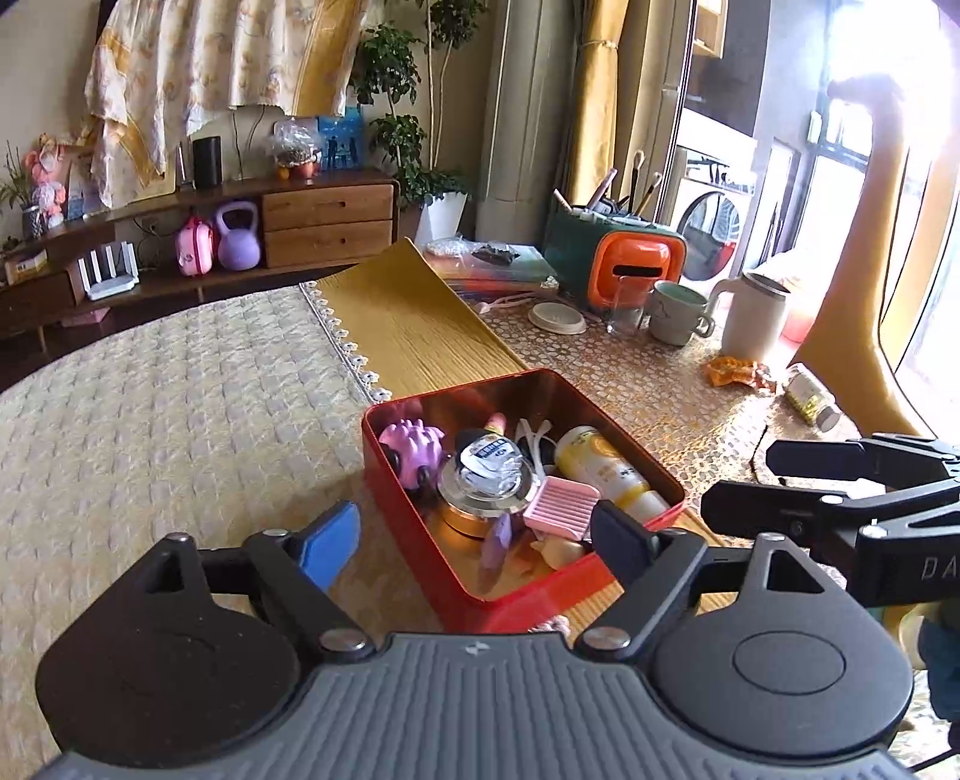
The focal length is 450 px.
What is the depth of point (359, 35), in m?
1.258
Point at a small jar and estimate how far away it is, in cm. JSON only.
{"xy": [812, 405], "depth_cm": 48.5}
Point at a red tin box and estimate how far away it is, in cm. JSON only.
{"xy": [420, 534], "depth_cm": 25.3}
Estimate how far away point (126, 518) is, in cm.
27.9
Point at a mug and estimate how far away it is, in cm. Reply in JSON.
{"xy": [675, 312], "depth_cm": 58.9}
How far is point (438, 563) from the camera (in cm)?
23.8
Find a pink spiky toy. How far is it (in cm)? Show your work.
Pixel: (411, 447)
Edges: (402, 420), (431, 477)
Span in the image = √((431 - 402)² + (477 - 420)²) = 64 px
Physical span ≈ 4.9 cm
Depth = focal length × physical span / span in the image = 450 × 4.9 / 64 = 34.5 cm
